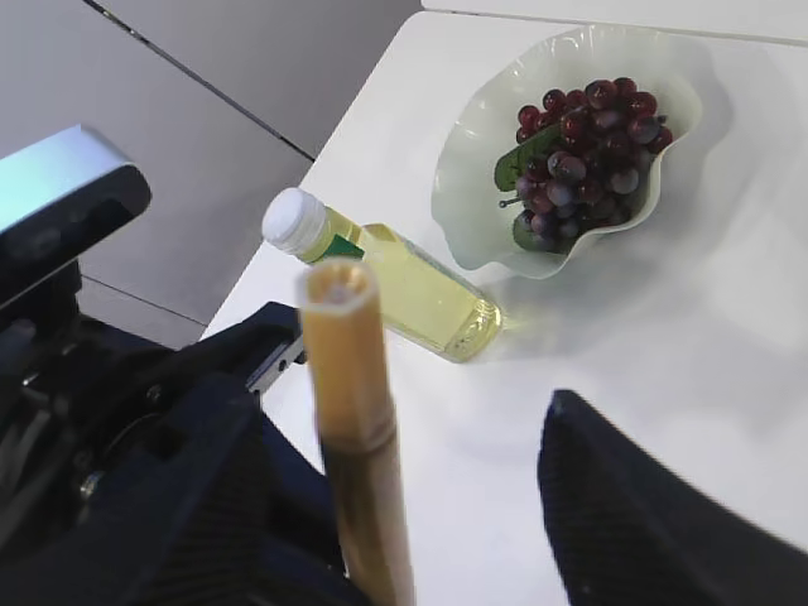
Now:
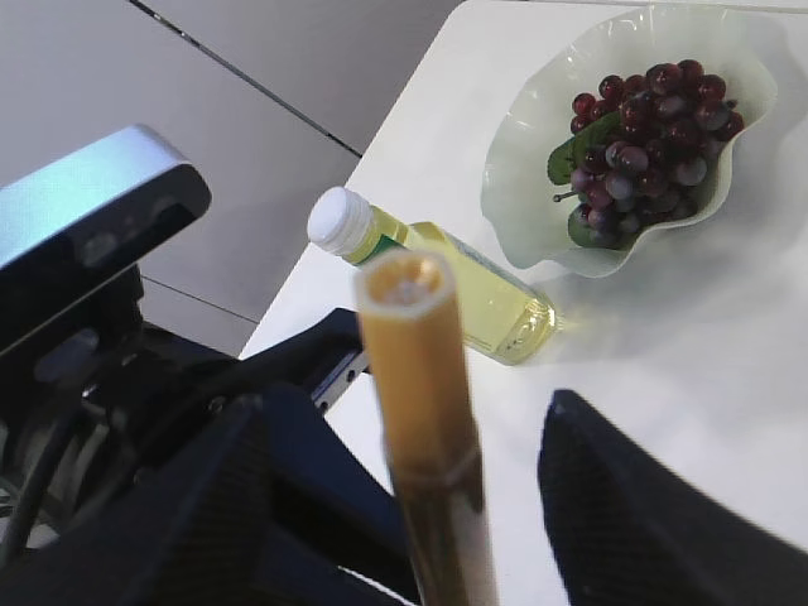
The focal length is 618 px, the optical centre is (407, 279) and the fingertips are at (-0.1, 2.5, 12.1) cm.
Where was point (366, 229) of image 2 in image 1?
[320, 229]
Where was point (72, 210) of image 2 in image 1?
[22, 206]
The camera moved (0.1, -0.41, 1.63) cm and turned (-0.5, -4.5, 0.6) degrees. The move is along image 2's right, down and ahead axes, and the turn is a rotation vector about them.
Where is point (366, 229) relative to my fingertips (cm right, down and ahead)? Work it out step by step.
Same point in image 1: (320, 229)
Lens distortion: small
With the camera's turn undone = (320, 229) rotated by (0.5, 4.5, -0.6) degrees = (368, 225)
Disparity in y = 225 - 229 = -4 px, too small to triangulate
Depth ≈ 37.9 cm
Right of the camera = (x - centre x) * depth / focal length = (366 - 407) * 37.9 / 618 = -2.5 cm
Down from the camera = (y - centre y) * depth / focal length = (229 - 279) * 37.9 / 618 = -3.1 cm
Offset = (right, down, depth) - fingertips = (-2.5, -3.1, 37.9) - (-0.1, 2.5, 12.1) = (-2.4, -5.6, 25.8) cm
Between the fingers? no
